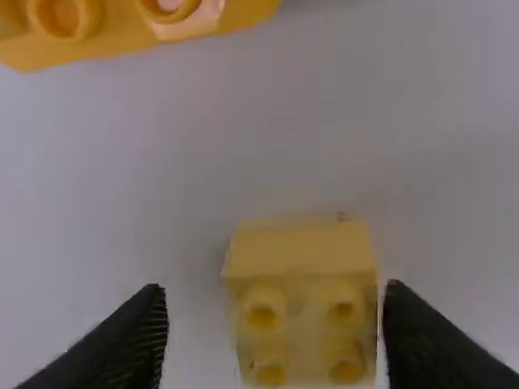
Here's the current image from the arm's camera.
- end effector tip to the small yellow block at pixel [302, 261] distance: 1.7 centimetres
